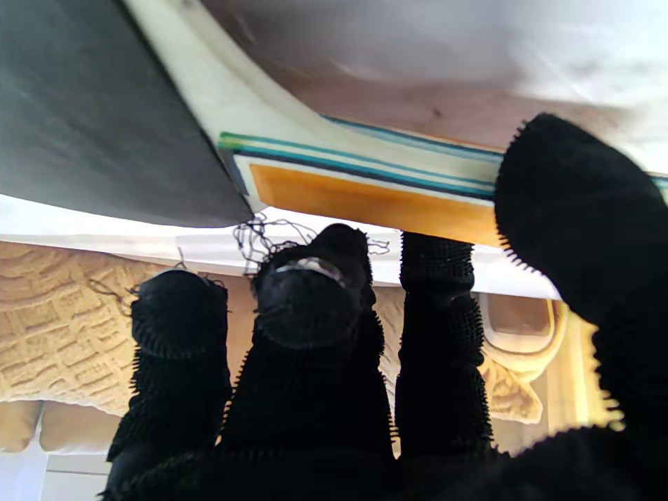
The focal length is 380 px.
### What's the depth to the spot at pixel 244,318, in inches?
17.9 inches.

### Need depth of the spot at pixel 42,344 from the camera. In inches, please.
16.6 inches.

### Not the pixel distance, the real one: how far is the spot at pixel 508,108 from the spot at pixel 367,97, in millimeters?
33 millimeters.

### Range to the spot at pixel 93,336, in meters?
0.430 meters.

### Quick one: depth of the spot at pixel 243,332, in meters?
0.449 meters.

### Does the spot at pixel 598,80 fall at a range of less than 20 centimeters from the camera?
Yes.

